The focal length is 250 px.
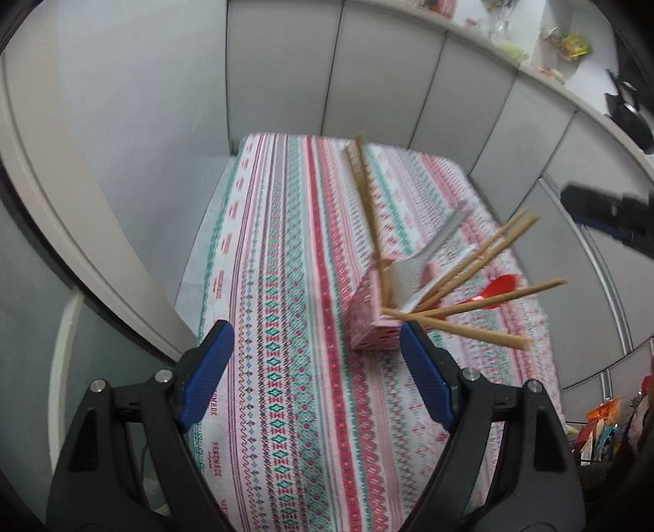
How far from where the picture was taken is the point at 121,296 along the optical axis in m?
0.202

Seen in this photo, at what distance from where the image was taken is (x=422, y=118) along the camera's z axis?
84.4 cm

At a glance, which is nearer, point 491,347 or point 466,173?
point 491,347

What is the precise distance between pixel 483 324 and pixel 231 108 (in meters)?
1.052

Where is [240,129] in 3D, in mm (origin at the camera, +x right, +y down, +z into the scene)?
(-314, -549, 907)

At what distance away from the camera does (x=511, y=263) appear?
1.332 feet

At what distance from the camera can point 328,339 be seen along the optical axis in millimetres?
276

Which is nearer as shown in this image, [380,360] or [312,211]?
[380,360]

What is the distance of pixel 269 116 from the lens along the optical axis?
34.40 inches

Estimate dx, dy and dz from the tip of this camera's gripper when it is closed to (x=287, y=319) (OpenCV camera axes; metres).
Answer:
(-0.034, 0.031, 0.152)

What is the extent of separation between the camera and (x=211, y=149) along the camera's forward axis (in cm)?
75.3

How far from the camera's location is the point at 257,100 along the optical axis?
2.662 ft

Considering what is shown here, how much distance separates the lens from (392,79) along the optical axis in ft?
2.390

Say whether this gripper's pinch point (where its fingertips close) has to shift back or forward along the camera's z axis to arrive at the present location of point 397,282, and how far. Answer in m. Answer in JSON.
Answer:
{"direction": "forward", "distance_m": 0.097}

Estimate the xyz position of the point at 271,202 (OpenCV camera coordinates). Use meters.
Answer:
(-0.075, -0.098, 0.401)

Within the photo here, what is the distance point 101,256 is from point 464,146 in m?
1.261

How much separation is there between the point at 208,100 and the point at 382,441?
0.898 metres

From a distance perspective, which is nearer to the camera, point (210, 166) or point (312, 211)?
point (312, 211)

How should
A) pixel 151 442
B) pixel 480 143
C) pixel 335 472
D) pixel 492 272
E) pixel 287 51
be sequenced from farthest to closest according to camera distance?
pixel 480 143
pixel 287 51
pixel 492 272
pixel 335 472
pixel 151 442

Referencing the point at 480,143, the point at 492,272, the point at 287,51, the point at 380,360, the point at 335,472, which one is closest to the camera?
the point at 335,472

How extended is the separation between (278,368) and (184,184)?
1.865 ft

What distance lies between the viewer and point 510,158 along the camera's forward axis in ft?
2.478

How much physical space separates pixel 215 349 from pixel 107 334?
19.6 centimetres

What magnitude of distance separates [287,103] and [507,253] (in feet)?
2.919

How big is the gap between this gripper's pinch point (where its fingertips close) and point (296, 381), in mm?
144

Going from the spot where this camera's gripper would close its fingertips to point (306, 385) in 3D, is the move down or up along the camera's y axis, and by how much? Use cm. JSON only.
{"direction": "down", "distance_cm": 9.2}

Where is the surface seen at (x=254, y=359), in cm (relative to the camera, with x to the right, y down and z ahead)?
(-6.6, 10.3, 24.8)
